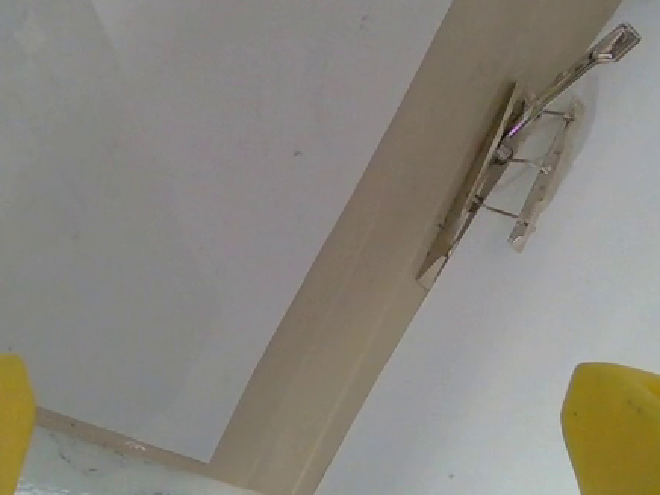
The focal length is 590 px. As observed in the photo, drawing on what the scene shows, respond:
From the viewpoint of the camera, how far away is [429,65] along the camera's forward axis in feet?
0.788

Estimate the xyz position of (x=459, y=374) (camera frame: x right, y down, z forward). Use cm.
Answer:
(5.9, 5.7, 27.8)

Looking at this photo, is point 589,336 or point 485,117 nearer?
point 485,117

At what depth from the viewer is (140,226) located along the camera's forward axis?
0.648ft

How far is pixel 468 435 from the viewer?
11.33 inches

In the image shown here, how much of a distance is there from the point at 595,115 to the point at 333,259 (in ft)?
0.511

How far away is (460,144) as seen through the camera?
0.836ft

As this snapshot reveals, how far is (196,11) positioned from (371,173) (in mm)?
91

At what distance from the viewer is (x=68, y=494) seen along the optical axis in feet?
0.667

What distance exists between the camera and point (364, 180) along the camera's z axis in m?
0.236

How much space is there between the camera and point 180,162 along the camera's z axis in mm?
200

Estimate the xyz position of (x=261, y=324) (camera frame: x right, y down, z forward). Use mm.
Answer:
(-26, 29, 226)

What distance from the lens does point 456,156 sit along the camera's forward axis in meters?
0.255

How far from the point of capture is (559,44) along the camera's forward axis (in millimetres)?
272

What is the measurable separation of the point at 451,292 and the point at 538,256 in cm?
5.3

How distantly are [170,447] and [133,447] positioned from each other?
0.043ft

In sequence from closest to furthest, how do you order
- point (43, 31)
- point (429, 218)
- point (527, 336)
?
point (43, 31)
point (429, 218)
point (527, 336)

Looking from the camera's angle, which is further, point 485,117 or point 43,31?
point 485,117

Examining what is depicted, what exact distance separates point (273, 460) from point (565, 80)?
7.55 inches

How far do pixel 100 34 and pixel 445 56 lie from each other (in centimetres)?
13.7

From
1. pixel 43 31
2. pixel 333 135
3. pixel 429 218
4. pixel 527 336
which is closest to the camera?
pixel 43 31

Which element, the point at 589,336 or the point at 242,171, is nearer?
the point at 242,171

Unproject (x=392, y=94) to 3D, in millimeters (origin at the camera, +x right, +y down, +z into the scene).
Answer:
(25, -61, 235)
